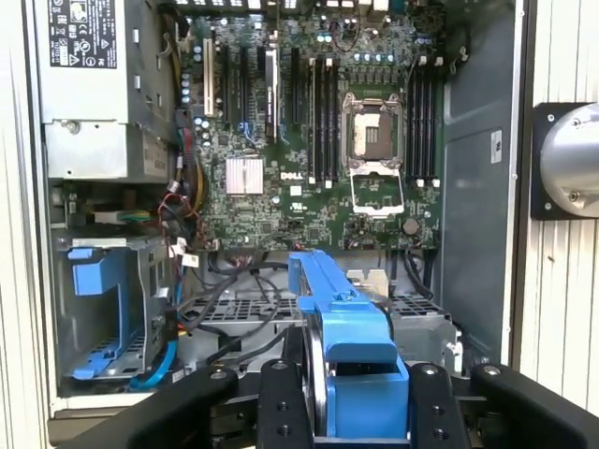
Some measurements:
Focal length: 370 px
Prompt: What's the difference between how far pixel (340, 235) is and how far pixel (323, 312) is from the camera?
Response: 0.358 metres

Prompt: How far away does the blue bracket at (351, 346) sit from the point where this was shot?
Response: 0.101 metres

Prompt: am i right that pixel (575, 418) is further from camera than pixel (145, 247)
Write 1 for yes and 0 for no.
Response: 0

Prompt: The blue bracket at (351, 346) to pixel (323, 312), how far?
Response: 0.018 metres

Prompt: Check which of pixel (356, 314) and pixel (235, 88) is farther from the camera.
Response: pixel (235, 88)

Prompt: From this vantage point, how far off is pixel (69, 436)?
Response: 0.311 metres

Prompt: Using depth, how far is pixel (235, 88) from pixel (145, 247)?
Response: 0.225 metres

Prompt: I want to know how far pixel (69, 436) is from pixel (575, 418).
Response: 0.368 metres

